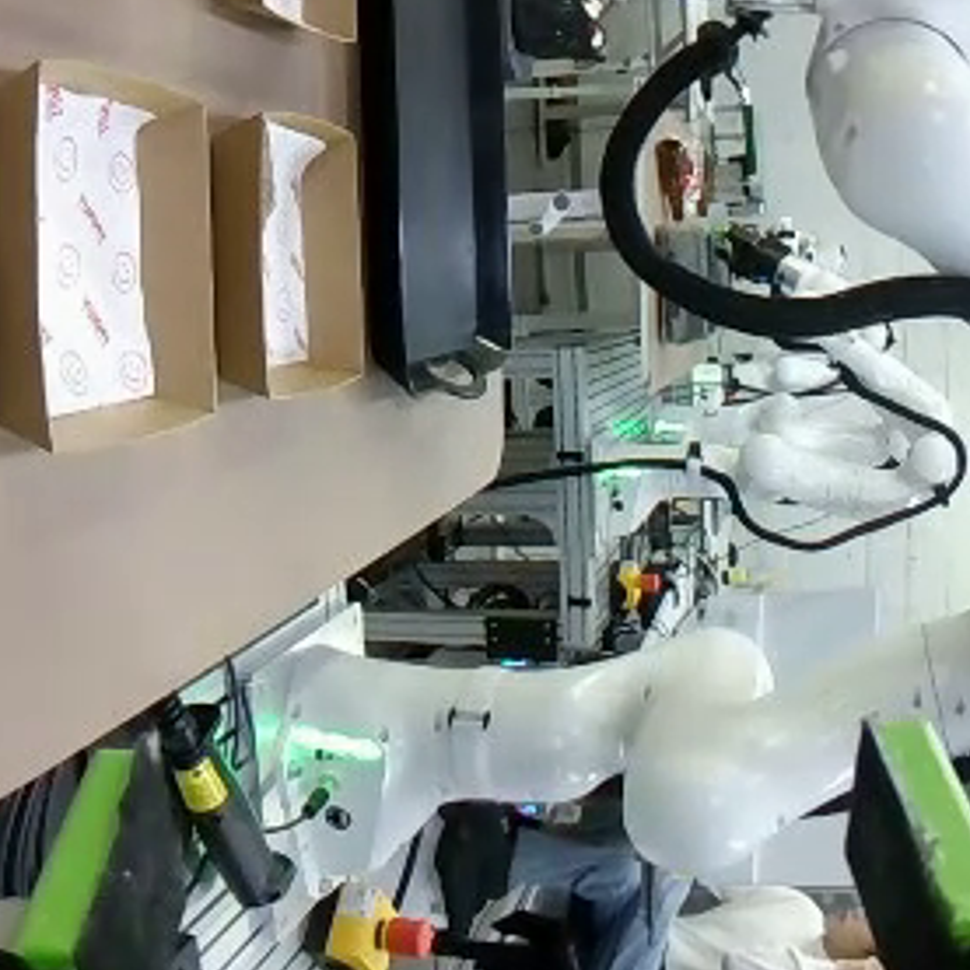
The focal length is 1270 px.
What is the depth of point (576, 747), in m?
0.985
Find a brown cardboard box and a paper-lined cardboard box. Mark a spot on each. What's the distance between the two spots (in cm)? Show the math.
Brown cardboard box: pixel (239, 145), depth ≈ 62.0 cm
Paper-lined cardboard box: pixel (99, 222), depth ≈ 52.1 cm
Difference in the image plane ≈ 6.3 cm
Depth difference = 62.0 − 52.1 = 9.9 cm
Straight-line distance = √(difference in the image plane² + depth difference²) = √(6.3² + 9.9²) = 11.7 cm
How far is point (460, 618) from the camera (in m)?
2.654
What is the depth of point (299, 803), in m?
0.965
